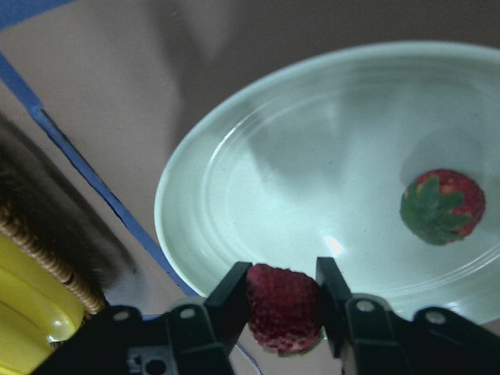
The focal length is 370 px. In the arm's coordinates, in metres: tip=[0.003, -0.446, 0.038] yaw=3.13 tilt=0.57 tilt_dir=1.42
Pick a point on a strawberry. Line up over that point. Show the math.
Strawberry: at (443, 203)
Where the gripper would land: (285, 214)
Offset right in the picture ≈ 0.062 m
Offset up in the picture ≈ 0.033 m
Picture right, in the arm's axes = (cos(yaw), sin(yaw)) = (cos(3.13), sin(3.13)) = (-1.000, 0.012)
Picture up, in the arm's axes = (-sin(yaw), cos(yaw)) = (-0.012, -1.000)
Move = offset right × picture right + offset up × picture up = 0.062 × (-1.000, 0.012) + 0.033 × (-0.012, -1.000) = (-0.062, -0.032) m
New position = tip + move = (0.003, -0.446) + (-0.062, -0.032) = (-0.059, -0.478) m
Distance to move = √((-0.062)² + (-0.032)²) = 0.070 m
Lined up before the move (within 0.02 m)? 0.070 ≥ 0.02, so no
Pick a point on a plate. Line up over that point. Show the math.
Plate: at (294, 173)
Where the gripper would land: (285, 214)
Offset right in the picture ≈ 0.004 m
Offset up in the picture ≈ 0.027 m
Picture right, in the arm's axes = (cos(yaw), sin(yaw)) = (cos(3.13), sin(3.13)) = (-1.000, 0.012)
Picture up, in the arm's axes = (-sin(yaw), cos(yaw)) = (-0.012, -1.000)
Move = offset right × picture right + offset up × picture up = 0.004 × (-1.000, 0.012) + 0.027 × (-0.012, -1.000) = (-0.004, -0.027) m
New position = tip + move = (0.003, -0.446) + (-0.004, -0.027) = (-0.001, -0.473) m
Distance to move = √((-0.004)² + (-0.027)²) = 0.027 m
Lined up before the move (within 0.02 m)? 0.027 ≥ 0.02, so no
